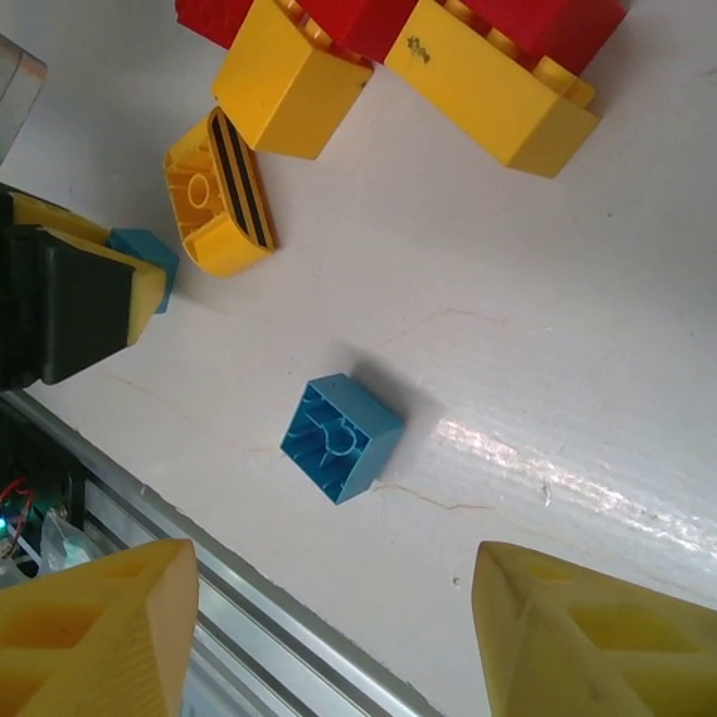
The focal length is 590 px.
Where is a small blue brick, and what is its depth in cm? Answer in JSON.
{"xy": [341, 436], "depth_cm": 21.3}
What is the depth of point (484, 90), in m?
0.141
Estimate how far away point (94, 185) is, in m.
0.322
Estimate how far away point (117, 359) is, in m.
0.333
